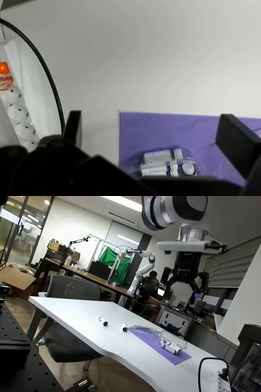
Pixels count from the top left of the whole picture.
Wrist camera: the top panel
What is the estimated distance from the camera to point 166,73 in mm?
431

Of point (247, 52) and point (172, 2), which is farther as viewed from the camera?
point (247, 52)

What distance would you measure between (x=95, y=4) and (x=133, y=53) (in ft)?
0.320

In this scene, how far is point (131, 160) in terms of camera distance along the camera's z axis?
54.4 cm

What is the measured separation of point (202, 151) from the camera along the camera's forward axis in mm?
523

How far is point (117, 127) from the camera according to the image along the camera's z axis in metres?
0.498

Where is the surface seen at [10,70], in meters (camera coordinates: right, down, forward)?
(-0.196, -0.045, 0.395)

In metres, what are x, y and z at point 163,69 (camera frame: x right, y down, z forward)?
(0.054, -0.047, 0.428)

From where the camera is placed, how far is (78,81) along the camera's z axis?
44.3 cm

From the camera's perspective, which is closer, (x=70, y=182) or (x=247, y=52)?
(x=70, y=182)

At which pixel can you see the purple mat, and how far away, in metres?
[144, 131], 0.500 metres

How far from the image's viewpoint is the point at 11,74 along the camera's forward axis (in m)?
0.399

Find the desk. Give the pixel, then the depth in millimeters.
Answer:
[174,53], 412 millimeters

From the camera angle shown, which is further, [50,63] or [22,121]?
[22,121]

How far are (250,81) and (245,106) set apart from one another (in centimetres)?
5.0

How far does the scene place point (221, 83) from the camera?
44.1 centimetres

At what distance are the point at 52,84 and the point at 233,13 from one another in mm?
294

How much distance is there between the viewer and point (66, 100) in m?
0.466

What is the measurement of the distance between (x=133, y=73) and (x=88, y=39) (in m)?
0.095
